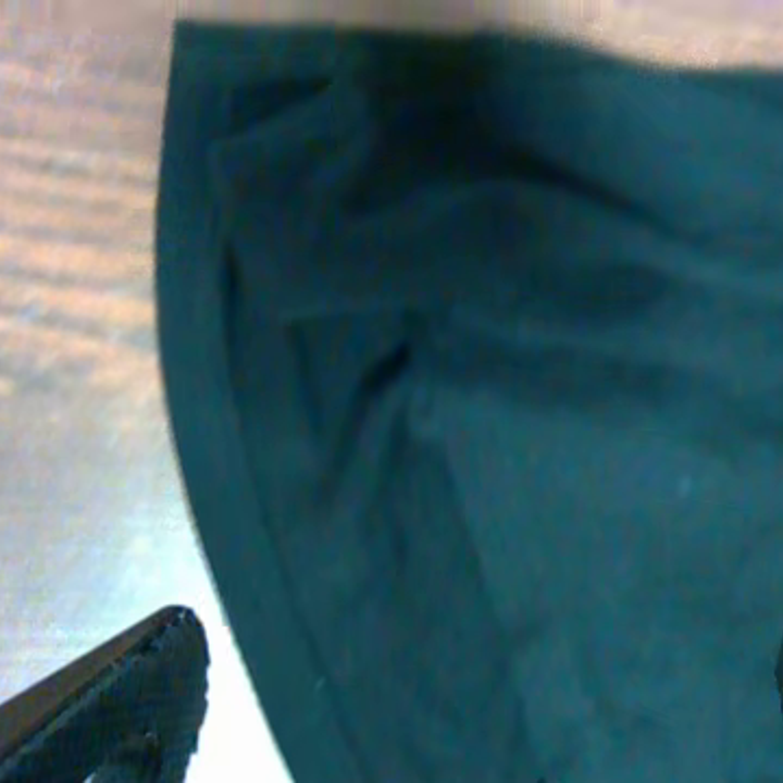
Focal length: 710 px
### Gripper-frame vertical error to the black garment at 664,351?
down 2.0 centimeters

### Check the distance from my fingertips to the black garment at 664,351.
16.4 centimeters

